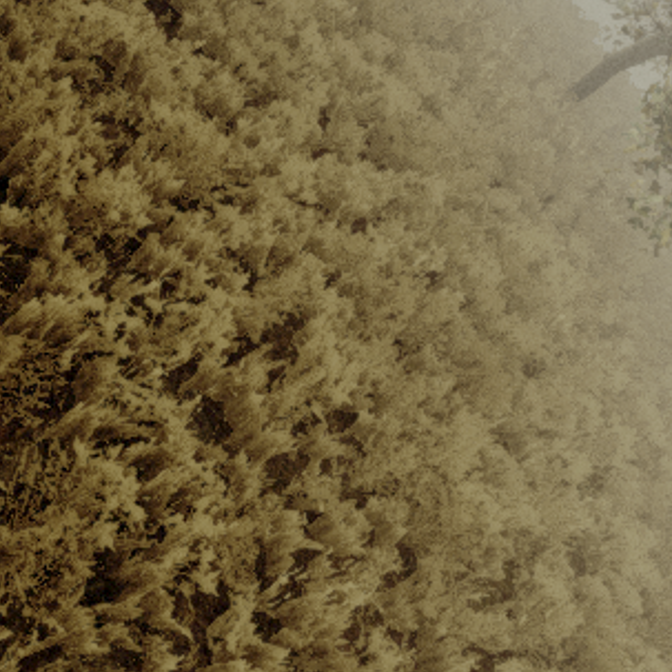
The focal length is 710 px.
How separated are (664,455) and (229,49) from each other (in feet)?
23.5

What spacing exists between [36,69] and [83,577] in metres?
3.19

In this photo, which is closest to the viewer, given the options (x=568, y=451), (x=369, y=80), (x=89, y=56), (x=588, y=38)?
(x=89, y=56)

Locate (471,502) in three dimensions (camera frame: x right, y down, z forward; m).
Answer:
(1.07, 1.24, 5.73)

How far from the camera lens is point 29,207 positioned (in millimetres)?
4623

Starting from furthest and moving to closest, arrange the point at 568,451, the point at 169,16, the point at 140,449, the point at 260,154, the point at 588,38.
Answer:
the point at 588,38
the point at 568,451
the point at 169,16
the point at 260,154
the point at 140,449

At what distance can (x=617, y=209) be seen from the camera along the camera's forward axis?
11612mm

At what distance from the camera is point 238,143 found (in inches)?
233

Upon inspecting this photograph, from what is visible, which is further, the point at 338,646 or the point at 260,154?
the point at 260,154

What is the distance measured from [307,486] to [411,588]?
110cm

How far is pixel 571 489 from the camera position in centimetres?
718

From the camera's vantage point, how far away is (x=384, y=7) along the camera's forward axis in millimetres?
8433

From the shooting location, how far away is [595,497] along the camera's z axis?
324 inches

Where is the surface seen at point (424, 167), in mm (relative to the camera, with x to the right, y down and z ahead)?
(1026, -1945, 7831)

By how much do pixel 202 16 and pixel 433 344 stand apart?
12.6 feet

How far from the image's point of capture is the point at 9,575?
11.5ft

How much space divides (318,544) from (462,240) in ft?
11.7

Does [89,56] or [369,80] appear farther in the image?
[369,80]

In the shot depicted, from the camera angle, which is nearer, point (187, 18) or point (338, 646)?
point (338, 646)

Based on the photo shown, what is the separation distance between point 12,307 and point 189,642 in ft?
6.90

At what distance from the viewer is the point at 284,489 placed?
17.0 ft

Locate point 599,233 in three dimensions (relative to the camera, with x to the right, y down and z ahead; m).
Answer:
(4.41, -1.72, 11.37)

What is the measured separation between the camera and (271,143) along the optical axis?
6.19m
